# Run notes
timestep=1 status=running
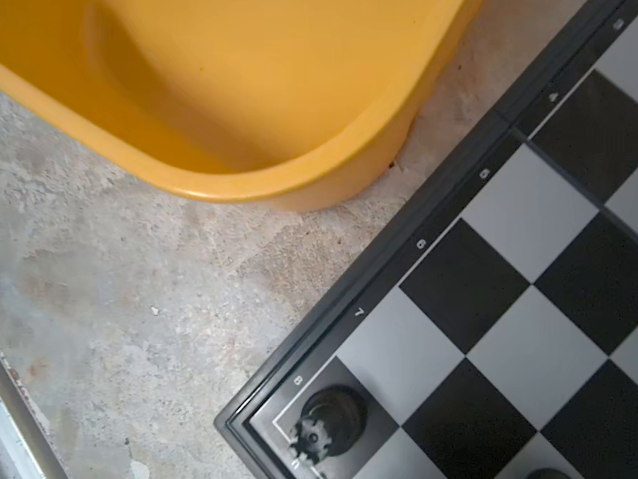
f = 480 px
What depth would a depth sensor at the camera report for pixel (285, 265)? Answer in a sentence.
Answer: The depth at pixel (285, 265) is 0.174 metres.
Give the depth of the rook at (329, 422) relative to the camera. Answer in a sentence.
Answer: The camera is separated from the rook at (329, 422) by 0.127 metres.
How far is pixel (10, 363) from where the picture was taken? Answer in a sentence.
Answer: The distance between the lens and pixel (10, 363) is 0.197 metres.
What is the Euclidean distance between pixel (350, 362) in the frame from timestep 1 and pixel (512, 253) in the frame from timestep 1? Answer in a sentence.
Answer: The distance separating pixel (350, 362) in the frame from timestep 1 and pixel (512, 253) in the frame from timestep 1 is roughly 0.057 metres.
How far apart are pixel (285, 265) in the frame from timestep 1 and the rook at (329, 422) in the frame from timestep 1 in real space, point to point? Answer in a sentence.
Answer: The vector from pixel (285, 265) in the frame from timestep 1 to the rook at (329, 422) in the frame from timestep 1 has a length of 0.062 metres.
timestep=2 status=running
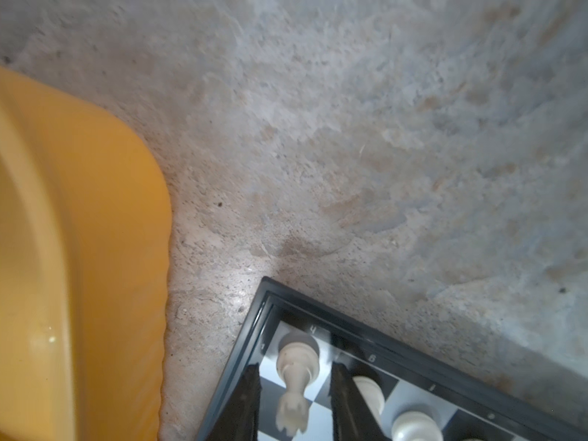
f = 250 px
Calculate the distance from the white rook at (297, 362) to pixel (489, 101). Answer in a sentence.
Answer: distance from the white rook at (297, 362) to pixel (489, 101) is roughly 0.121 metres
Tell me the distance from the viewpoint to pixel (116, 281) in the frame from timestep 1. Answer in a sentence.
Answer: Judging by eye, pixel (116, 281) in the frame from timestep 1 is 0.191 metres from the camera.
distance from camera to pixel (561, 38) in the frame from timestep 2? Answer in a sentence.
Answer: Seen from the camera, pixel (561, 38) in the frame from timestep 2 lies at a depth of 0.093 metres.
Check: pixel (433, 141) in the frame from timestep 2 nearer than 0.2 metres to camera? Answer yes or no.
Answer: yes
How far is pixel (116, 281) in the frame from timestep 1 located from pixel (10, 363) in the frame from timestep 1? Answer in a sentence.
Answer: The segment joining pixel (116, 281) in the frame from timestep 1 and pixel (10, 363) in the frame from timestep 1 has a length of 0.054 metres.
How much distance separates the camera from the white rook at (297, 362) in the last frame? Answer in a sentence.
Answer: From where the picture was taken, the white rook at (297, 362) in the last frame is about 0.094 metres away.
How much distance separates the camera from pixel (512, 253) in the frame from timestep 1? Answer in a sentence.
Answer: Pixel (512, 253) in the frame from timestep 1 sits 0.136 metres from the camera.
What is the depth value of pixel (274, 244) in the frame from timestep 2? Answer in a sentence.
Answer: The image puts pixel (274, 244) in the frame from timestep 2 at a depth of 0.117 metres.
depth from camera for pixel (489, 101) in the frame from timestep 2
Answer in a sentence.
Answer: Along the camera's viewing axis, pixel (489, 101) in the frame from timestep 2 is 0.099 metres out.
